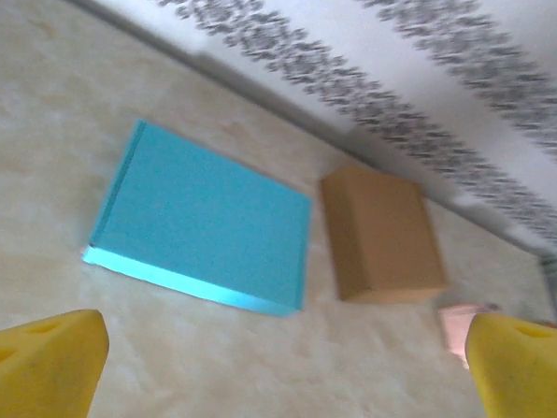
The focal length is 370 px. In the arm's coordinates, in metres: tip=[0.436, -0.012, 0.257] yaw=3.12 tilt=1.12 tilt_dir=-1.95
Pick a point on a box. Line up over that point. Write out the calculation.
Box: pixel (384, 247)
Where the gripper would land: (88, 384)
Gap right in the picture ≈ 0.271 m
Gap up in the picture ≈ 0.156 m
Picture right, in the arm's axes = (cos(yaw), sin(yaw)) = (cos(3.12), sin(3.12)) = (-1.000, 0.022)
Picture up, in the arm's axes = (-sin(yaw), cos(yaw)) = (-0.022, -1.000)
Move = gap right × picture right + gap up × picture up = 0.271 × (-1.000, 0.022) + 0.156 × (-0.022, -1.000) = (-0.274, -0.150) m
New position = tip + move = (0.436, -0.012) + (-0.274, -0.150) = (0.162, -0.162) m
Length of the move = √((-0.274)² + (-0.150)²) = 0.312 m
Lined up before the move (within 0.02 m)? 0.312 ≥ 0.02, so no
